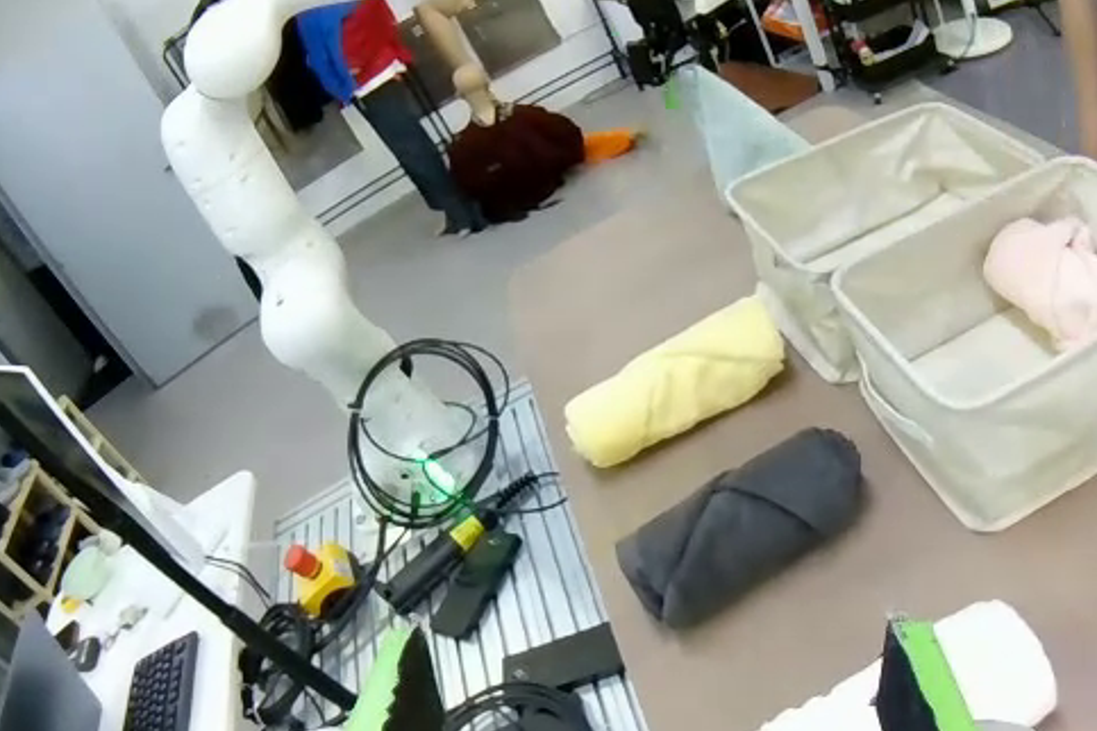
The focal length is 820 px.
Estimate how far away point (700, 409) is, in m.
0.79
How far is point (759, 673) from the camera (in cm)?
59.8
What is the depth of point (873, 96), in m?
3.06
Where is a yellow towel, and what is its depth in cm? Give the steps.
Pixel: (723, 359)
Edge pixels: (573, 444), (776, 332)
Size in the image = √((776 - 573)² + (444 - 332)²) = 232 px
True size ≈ 22.0 cm
Distance from the camera = focal length × true size / size in the image = 820 × 22.0 / 232 = 77.8 cm
